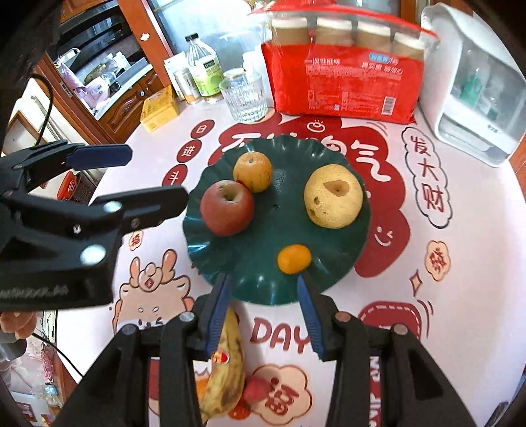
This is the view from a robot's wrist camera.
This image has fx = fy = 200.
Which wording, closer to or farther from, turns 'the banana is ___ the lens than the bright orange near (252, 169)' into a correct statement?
closer to
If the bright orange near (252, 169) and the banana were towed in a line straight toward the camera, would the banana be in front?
yes
